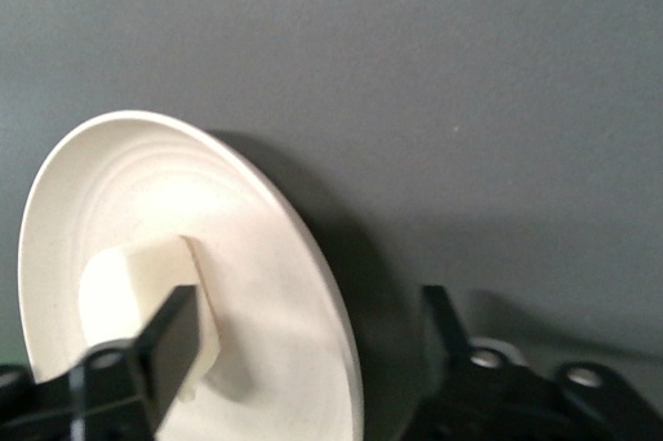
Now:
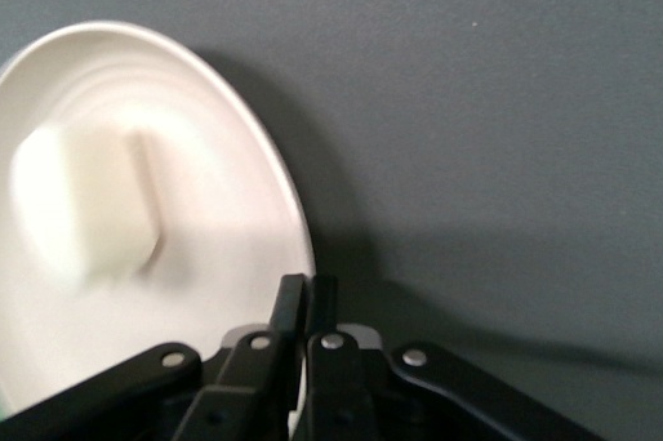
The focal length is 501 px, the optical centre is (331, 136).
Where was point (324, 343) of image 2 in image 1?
on the gripper
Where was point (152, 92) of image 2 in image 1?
[156, 158]
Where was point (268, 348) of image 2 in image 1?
on the gripper
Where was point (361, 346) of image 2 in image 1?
on the gripper
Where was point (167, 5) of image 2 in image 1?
[171, 73]
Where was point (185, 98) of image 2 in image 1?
[186, 168]
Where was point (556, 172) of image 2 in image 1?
[526, 274]
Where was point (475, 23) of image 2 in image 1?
[456, 128]
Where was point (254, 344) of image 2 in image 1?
on the gripper
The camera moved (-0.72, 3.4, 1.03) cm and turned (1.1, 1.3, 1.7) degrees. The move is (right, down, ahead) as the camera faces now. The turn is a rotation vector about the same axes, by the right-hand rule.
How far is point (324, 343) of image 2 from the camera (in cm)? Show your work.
In image 1: it moves with the camera, so can't triangulate
Estimated depth ≈ 11.6 cm
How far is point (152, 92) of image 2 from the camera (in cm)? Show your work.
In image 1: (156, 158)
Lens distortion: small
With the camera's turn undone = (156, 158) rotated by (-1.1, -1.3, -1.7) degrees = (144, 173)
Parallax in y = 173 - 92 = 81 px
Pixels from centre = 173 - 136 = 37 px
Depth = (focal length · move down - pixels from centre · move ahead) / parallax = (501 · 3.4 - 37 · 1.03) / 81 = (1703.4 - 38.11) / 81 = 1665.29 / 81 = 20.6 cm
